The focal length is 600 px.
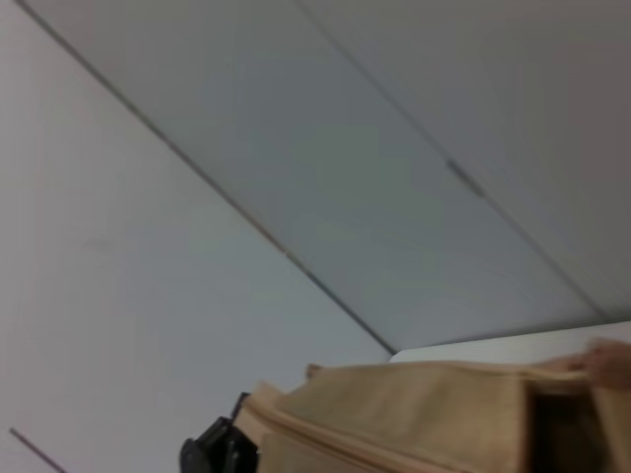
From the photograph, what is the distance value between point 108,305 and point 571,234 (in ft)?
1.909

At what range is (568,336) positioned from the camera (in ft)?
1.926

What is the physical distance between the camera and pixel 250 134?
0.736m

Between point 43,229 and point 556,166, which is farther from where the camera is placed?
point 43,229

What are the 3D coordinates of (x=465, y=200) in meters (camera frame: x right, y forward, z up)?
(0.139, 0.579, 0.036)

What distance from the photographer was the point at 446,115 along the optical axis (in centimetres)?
52.3

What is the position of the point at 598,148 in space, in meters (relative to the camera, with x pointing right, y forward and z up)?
(0.204, 0.444, 0.066)

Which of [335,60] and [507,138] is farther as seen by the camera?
[335,60]

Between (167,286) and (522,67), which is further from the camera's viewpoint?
(167,286)

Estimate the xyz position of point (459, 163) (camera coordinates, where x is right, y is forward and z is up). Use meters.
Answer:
(0.127, 0.553, 0.069)

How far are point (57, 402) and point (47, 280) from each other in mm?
156

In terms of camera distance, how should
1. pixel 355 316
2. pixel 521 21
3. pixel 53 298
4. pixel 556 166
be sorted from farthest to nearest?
pixel 355 316
pixel 53 298
pixel 556 166
pixel 521 21

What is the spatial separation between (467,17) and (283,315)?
0.540 m

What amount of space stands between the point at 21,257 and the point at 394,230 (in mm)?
483

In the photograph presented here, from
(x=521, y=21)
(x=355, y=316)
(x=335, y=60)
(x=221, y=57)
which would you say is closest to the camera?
(x=521, y=21)

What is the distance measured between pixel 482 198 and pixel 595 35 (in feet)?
0.656

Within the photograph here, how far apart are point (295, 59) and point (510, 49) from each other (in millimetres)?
233

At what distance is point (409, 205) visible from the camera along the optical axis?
0.636m

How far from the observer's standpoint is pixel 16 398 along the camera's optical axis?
2.441 feet

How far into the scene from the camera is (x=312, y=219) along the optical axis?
0.781 m

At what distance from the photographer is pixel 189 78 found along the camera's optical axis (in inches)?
29.01

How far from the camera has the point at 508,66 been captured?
44.6cm

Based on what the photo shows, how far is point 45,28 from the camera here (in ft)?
2.805
